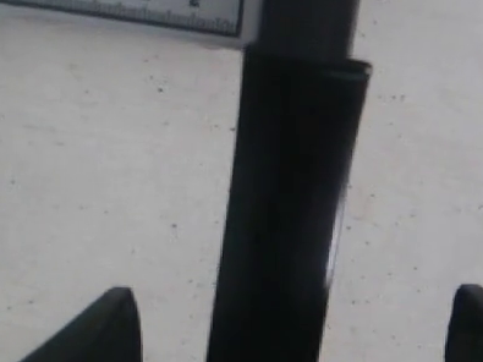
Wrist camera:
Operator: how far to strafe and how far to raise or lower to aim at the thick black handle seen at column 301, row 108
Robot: right 0 centimetres, up 5 centimetres
